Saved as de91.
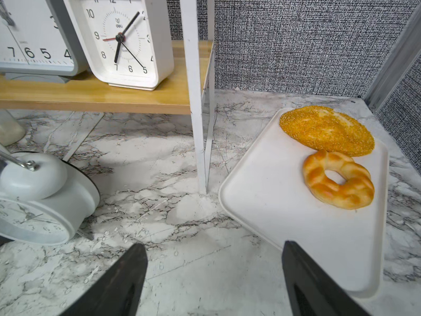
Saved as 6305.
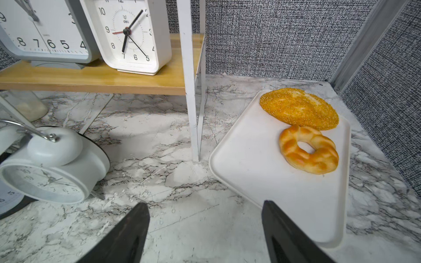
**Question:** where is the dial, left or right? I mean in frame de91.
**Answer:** left

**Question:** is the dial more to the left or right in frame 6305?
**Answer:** left

